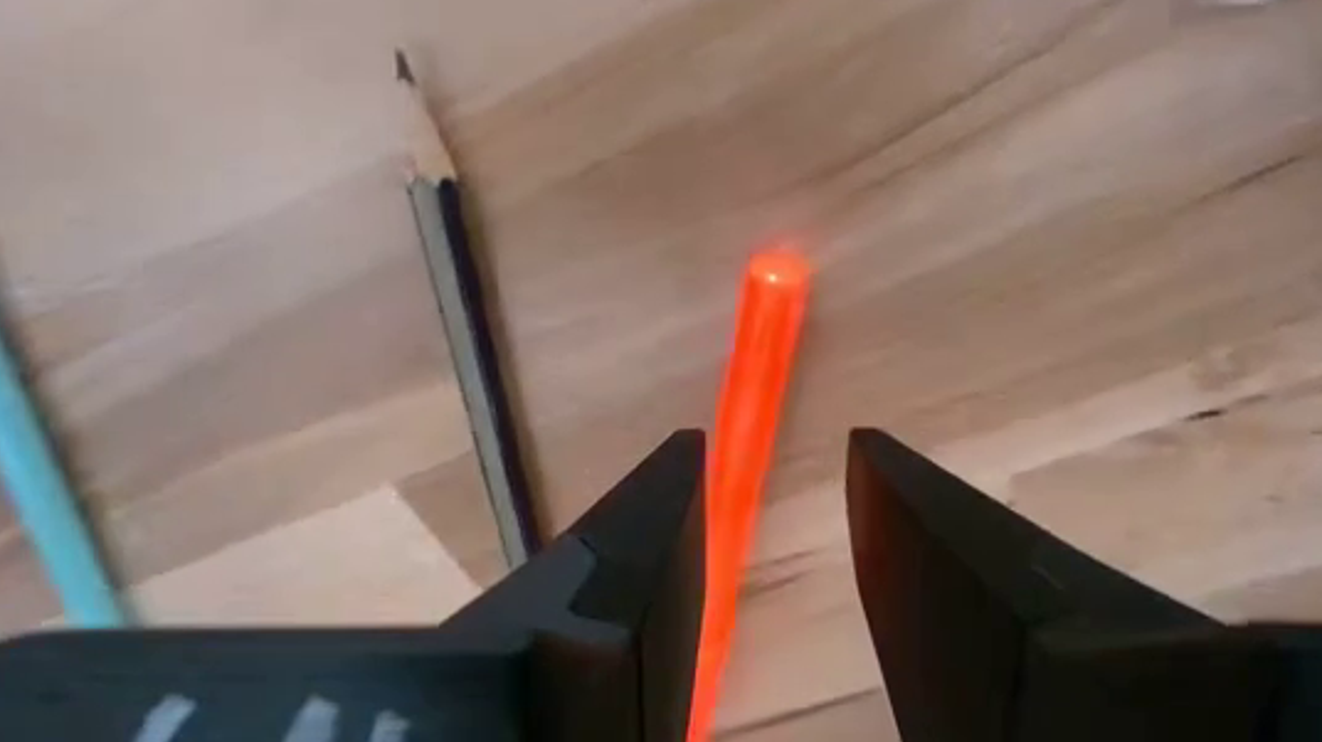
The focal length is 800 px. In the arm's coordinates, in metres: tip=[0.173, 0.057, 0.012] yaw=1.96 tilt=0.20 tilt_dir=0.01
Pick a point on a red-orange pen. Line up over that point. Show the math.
Red-orange pen: at (741, 494)
Going straight down, the gripper lands at: (787, 374)
Error right in the picture ~ -0.007 m
Error up in the picture ~ -0.024 m
Picture right, in the arm's axes = (cos(yaw), sin(yaw)) = (cos(1.96), sin(1.96)) = (-0.379, 0.925)
Picture up, in the arm's axes = (-sin(yaw), cos(yaw)) = (-0.925, -0.379)
Move = error right * picture right + error up * picture up = -0.007 * (-0.379, 0.925) + (-0.024) * (-0.925, -0.379) = (0.025, 0.003) m
New position = tip + move = (0.173, 0.057) + (0.025, 0.003) = (0.198, 0.060) m
Distance to move = sqrt(0.025**2 + 0.003**2) = 0.025 m
Lined up before moving (within 0.02 m)? 0.025 >= 0.02, so no
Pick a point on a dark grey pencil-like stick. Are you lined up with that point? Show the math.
Dark grey pencil-like stick: at (472, 348)
Going straight down, the gripper lands at: (787, 374)
Error right in the picture ~ -0.050 m
Error up in the picture ~ 0.003 m
Picture right, in the arm's axes = (cos(yaw), sin(yaw)) = (cos(1.96), sin(1.96)) = (-0.379, 0.925)
Picture up, in the arm's axes = (-sin(yaw), cos(yaw)) = (-0.925, -0.379)
Move = error right * picture right + error up * picture up = -0.050 * (-0.379, 0.925) + 0.003 * (-0.925, -0.379) = (0.016, -0.047) m
New position = tip + move = (0.173, 0.057) + (0.016, -0.047) = (0.189, 0.010) m
Distance to move = sqrt(0.016**2 + (-0.047)**2) = 0.050 m
Lined up (within 0.02 m)? 0.050 >= 0.02, so no
